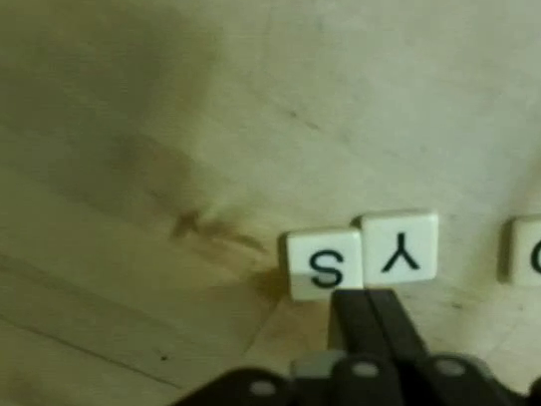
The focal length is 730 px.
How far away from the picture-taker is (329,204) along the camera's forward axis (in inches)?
7.21

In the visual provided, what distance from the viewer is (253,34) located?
0.164 m

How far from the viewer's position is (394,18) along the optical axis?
16.4 cm

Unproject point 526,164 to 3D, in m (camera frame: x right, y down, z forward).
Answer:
(0.061, -0.009, 0.181)

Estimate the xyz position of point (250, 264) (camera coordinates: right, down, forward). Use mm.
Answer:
(-5, 16, 190)

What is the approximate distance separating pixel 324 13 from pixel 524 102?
0.051 m

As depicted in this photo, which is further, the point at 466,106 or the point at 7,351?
the point at 7,351

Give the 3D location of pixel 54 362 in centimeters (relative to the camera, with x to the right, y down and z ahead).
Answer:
(-6.1, 4.5, 20.1)

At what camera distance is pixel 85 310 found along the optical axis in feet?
0.635

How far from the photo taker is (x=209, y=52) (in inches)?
6.52

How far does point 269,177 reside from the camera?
7.06 inches

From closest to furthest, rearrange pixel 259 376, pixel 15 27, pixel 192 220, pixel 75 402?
pixel 259 376 → pixel 15 27 → pixel 192 220 → pixel 75 402

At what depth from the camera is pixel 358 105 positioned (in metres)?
0.173

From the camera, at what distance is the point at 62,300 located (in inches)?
7.56

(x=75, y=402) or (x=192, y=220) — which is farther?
(x=75, y=402)

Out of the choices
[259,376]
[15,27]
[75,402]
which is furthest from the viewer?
[75,402]

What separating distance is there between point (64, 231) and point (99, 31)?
5.2 centimetres

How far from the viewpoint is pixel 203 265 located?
0.189 metres

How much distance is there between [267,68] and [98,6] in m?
0.039

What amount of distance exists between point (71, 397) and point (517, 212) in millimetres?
133

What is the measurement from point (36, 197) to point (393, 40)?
0.302ft

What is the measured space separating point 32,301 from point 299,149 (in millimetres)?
82
